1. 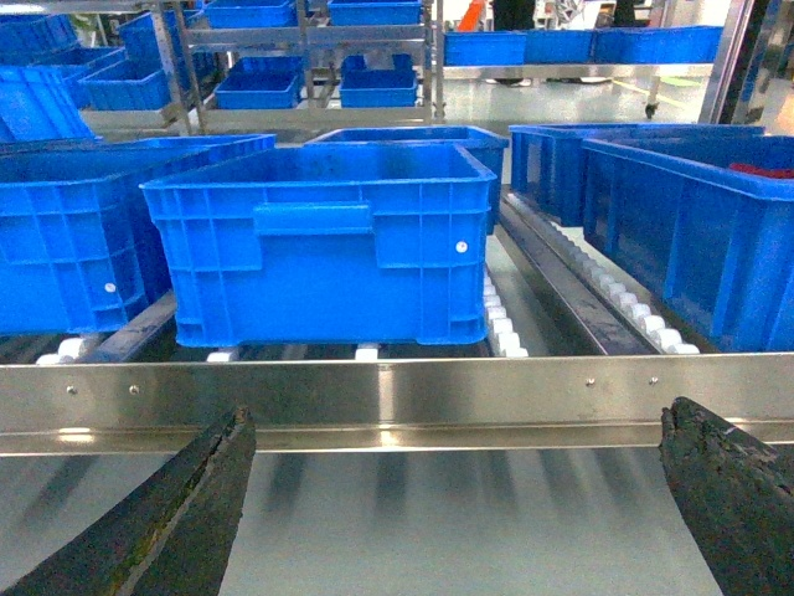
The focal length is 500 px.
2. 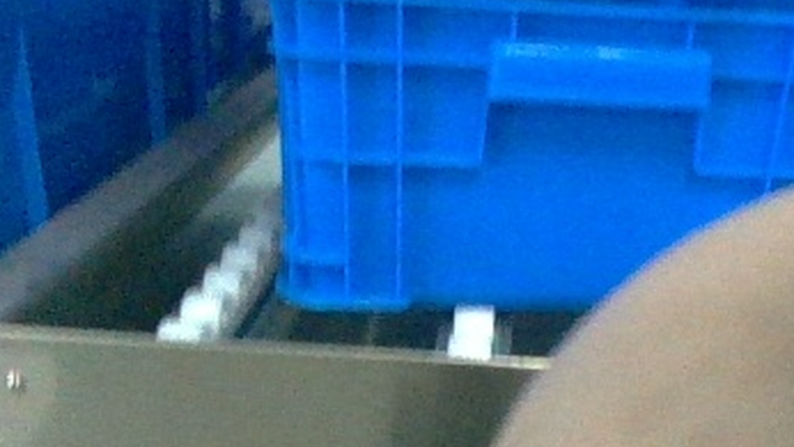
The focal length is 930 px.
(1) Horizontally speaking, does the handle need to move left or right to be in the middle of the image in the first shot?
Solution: right
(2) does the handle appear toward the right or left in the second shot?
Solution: right
